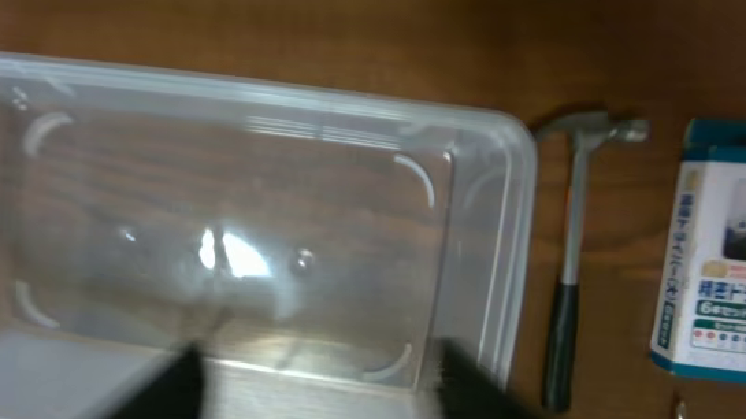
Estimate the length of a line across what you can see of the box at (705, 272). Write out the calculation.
Real span: about 14.7 cm
Endpoints: (705, 121), (705, 377)
Apparent span = 377 - 121 = 256 px
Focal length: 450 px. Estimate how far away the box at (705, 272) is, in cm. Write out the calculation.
Depth = focal length * real span / apparent span = 450 * 14.7 / 256 = 25.8 cm
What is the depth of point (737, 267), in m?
0.243
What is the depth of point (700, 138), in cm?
25.7
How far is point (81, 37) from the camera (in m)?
0.290
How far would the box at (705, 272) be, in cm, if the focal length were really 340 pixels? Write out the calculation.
Depth = focal length * real span / apparent span = 340 * 14.7 / 256 = 19.5 cm
